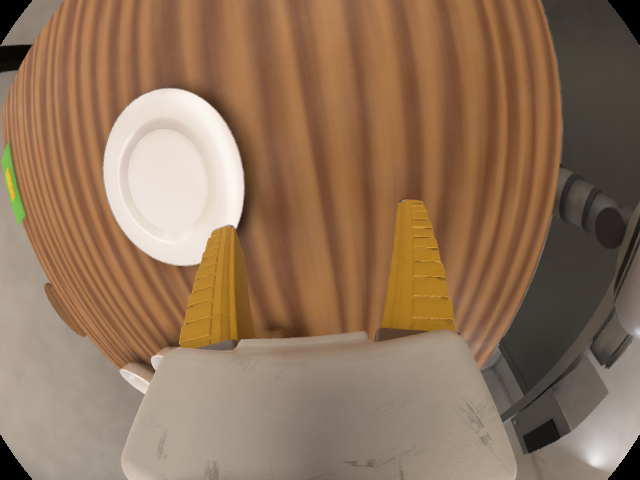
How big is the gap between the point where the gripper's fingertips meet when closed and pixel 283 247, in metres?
0.060

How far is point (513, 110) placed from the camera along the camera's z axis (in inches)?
5.60

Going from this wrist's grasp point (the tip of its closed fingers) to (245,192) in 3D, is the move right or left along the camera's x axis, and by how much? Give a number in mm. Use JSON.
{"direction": "left", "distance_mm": 63}

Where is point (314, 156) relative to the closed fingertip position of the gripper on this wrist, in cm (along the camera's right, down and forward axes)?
(-0.2, -5.9, 0.8)

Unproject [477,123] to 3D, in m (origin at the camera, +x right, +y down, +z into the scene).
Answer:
(0.147, -0.109, 0.155)

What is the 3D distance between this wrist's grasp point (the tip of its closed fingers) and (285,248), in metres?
0.060

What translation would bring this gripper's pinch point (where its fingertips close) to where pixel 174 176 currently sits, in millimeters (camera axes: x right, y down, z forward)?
(-133, -50, 7)

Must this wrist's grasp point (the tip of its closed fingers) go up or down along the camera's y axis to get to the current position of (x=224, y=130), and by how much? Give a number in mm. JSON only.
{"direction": "up", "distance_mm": 77}

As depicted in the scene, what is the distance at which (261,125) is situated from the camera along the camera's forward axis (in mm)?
163

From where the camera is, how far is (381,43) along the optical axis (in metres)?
0.128

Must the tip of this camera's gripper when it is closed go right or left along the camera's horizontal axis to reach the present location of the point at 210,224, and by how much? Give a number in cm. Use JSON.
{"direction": "left", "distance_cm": 9.8}

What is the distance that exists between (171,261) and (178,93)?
0.170 metres

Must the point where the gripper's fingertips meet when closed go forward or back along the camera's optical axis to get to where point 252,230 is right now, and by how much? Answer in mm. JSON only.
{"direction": "forward", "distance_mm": 39}

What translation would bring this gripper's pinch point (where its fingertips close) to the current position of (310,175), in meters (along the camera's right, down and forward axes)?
(-0.005, -0.045, 0.015)

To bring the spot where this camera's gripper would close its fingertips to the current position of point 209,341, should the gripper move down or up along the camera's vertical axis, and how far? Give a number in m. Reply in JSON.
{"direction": "down", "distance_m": 0.044}

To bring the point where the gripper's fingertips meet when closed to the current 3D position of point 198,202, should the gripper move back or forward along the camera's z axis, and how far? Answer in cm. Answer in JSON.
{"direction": "forward", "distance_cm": 2.0}

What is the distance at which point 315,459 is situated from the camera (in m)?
0.025

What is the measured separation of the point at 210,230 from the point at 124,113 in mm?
153

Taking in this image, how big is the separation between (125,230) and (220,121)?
0.173 meters

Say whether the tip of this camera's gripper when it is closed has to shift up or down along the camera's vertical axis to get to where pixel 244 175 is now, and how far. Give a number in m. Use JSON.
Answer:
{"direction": "up", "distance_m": 0.046}
